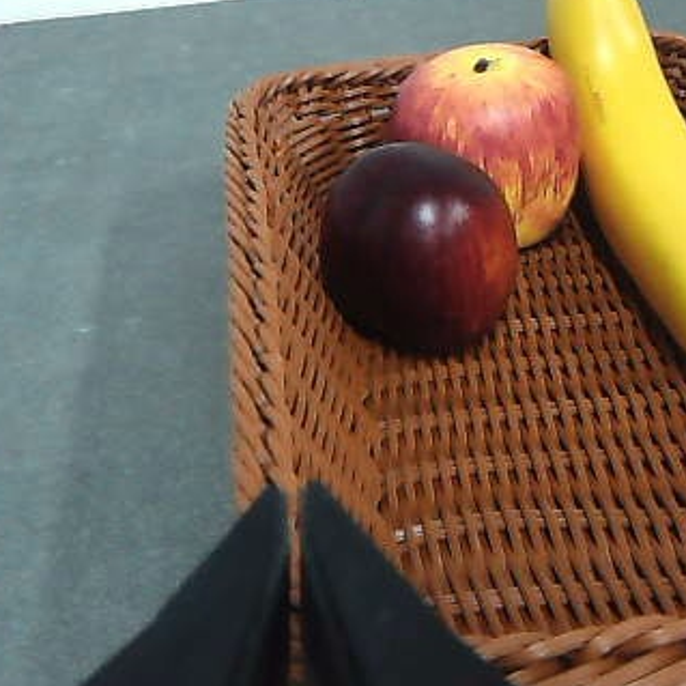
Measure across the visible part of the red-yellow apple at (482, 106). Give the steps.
Physical size ≈ 6.9 cm
Edges: (427, 60), (575, 185)
Apparent size = √((575 - 427)² + (185 - 60)²) = 194 px
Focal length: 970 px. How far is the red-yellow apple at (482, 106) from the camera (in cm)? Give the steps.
Distance = focal length · physical size / apparent size = 970 · 6.9 / 194 = 34.5 cm
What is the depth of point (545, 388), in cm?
30.3
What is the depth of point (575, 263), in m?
0.358
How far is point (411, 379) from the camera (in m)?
0.311
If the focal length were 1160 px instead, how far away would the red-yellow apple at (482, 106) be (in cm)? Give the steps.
Distance = focal length · physical size / apparent size = 1160 · 6.9 / 194 = 41.3 cm
